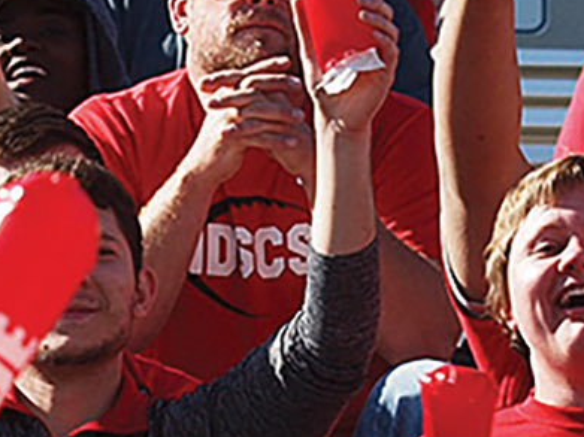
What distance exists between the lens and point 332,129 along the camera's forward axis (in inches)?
392

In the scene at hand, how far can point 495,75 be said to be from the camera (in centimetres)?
1111

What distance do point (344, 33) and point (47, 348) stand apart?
942mm

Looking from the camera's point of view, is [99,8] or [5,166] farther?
[99,8]

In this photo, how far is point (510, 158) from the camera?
1105 centimetres

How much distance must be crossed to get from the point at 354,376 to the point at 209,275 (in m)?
1.90

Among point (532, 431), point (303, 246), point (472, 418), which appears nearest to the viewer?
point (472, 418)

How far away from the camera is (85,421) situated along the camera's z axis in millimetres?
10332

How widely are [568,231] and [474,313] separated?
84 centimetres

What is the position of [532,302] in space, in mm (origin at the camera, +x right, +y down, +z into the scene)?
(347, 121, 10013)

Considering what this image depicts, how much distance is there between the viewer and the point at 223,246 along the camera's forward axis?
39.2 feet

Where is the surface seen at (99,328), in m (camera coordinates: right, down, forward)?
(-0.29, 0.16, 10.25)

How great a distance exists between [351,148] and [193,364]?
6.77 feet

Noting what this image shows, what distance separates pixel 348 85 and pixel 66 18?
4.25 m

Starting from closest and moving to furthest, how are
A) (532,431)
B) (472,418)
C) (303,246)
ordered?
(472,418) → (532,431) → (303,246)

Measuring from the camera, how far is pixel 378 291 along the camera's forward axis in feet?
33.0

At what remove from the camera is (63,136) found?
11174mm

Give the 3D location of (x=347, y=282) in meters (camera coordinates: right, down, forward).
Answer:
(0.08, 0.09, 9.94)

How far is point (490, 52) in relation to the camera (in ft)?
36.4

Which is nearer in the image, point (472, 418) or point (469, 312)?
point (472, 418)

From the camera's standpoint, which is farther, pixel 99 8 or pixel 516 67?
pixel 99 8

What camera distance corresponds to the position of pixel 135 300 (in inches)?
418

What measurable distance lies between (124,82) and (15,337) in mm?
9725
